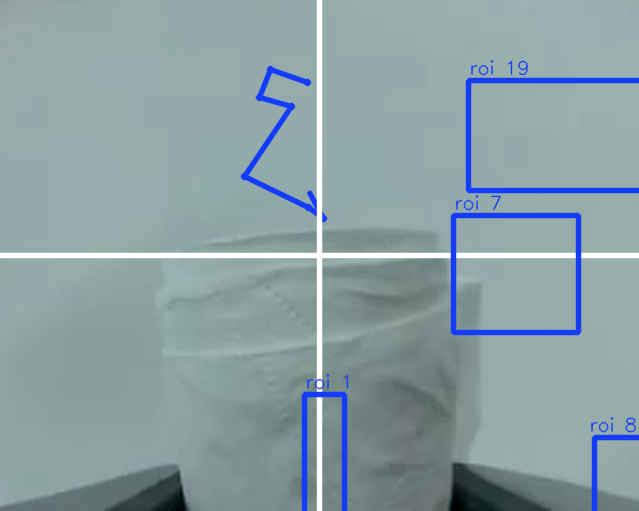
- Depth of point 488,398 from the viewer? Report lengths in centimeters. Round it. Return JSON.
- {"estimate_cm": 37}
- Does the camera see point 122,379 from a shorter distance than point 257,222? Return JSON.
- {"estimate": true}
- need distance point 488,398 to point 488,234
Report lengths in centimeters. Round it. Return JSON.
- {"estimate_cm": 21}
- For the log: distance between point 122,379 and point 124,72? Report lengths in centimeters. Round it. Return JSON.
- {"estimate_cm": 46}
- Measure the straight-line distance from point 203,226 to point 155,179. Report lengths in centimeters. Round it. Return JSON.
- {"estimate_cm": 10}
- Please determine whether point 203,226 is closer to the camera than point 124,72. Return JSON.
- {"estimate": true}
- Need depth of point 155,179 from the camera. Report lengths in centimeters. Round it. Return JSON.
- {"estimate_cm": 42}
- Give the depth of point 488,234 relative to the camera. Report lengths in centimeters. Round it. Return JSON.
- {"estimate_cm": 45}
